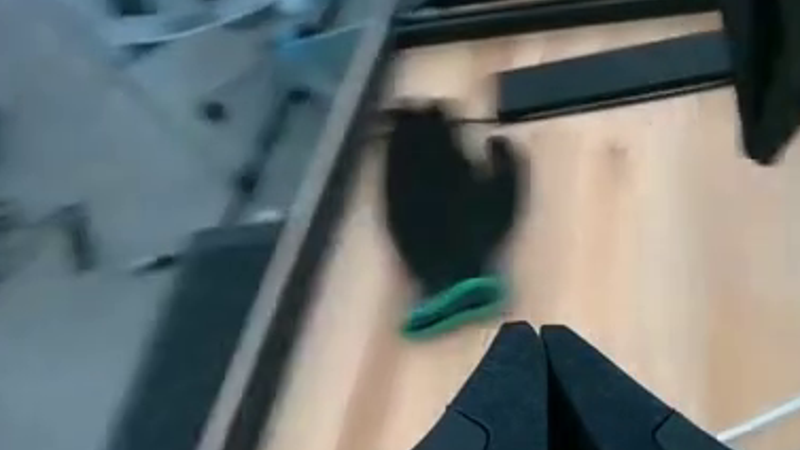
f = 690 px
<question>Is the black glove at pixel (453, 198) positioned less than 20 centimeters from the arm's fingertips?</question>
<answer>No</answer>
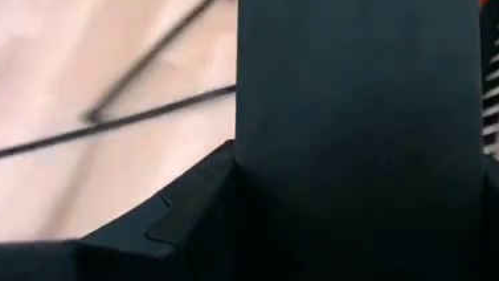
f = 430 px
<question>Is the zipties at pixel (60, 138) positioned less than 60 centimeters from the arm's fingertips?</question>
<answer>Yes</answer>
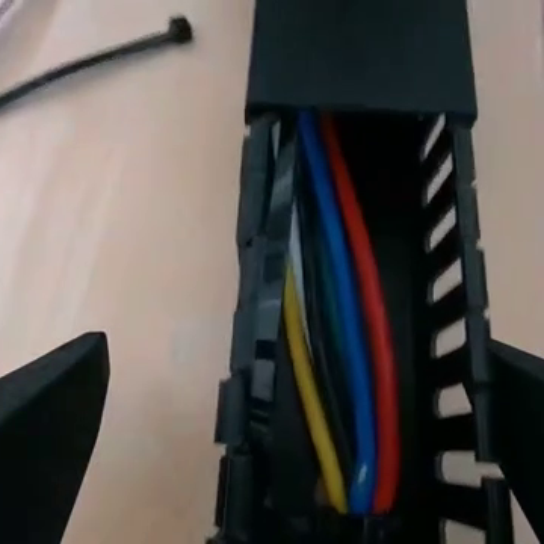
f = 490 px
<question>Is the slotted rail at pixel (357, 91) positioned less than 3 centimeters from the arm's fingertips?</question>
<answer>No</answer>
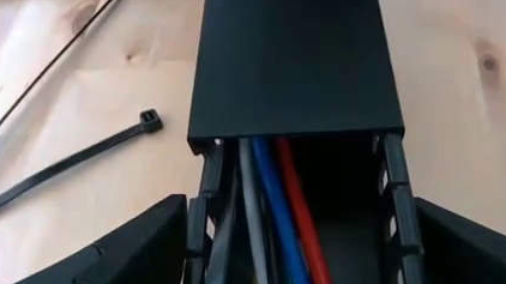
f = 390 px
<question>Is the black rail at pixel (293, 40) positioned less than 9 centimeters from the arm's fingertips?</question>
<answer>Yes</answer>
